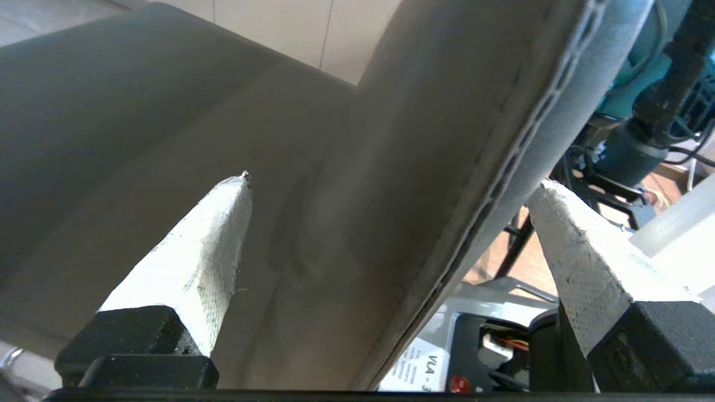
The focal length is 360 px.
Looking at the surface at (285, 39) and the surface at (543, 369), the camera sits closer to the surface at (543, 369).
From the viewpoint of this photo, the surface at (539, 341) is 444 millimetres away.
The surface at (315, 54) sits 1430 millimetres from the camera.
